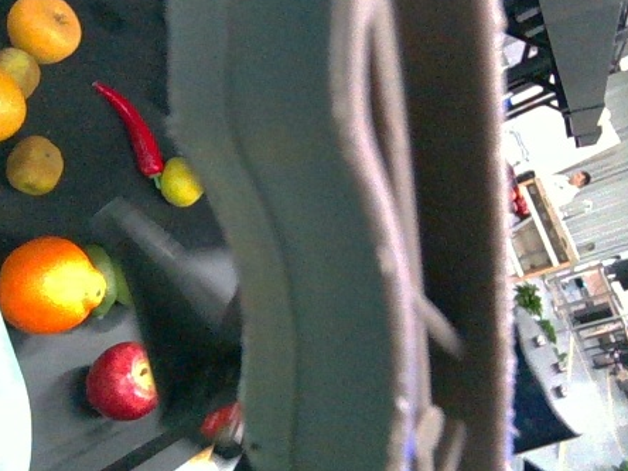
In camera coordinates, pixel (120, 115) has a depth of 764 millimeters.
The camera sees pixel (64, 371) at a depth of 573 millimeters.
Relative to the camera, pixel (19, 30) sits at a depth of 626 millimeters.
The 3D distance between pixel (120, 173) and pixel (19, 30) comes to 204 millimeters.
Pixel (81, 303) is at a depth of 522 millimeters.
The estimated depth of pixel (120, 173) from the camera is 732 millimeters.
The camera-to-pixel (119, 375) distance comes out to 561 millimeters.
